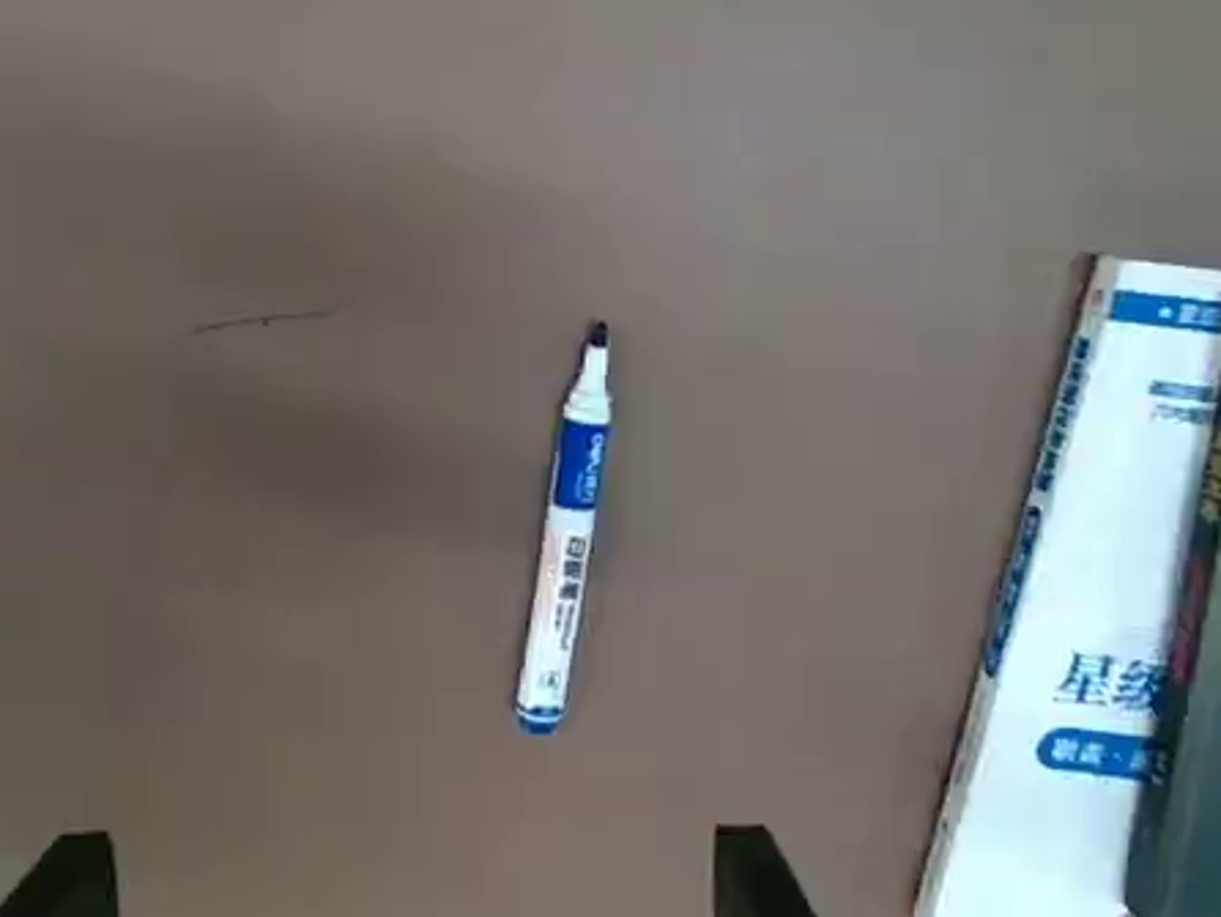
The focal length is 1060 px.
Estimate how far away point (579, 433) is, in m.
0.33
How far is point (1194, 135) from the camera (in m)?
0.30
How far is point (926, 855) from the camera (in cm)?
36.9
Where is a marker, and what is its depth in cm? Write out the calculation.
Location: (568, 543)
Opposite edges: (536, 733), (601, 325)
Span in the image = sqrt((601 - 536)^2 + (733 - 325)^2) = 413 px
Real span: about 13.6 cm
Depth = focal length * real span / span in the image = 1060 * 13.6 / 413 = 34.9 cm
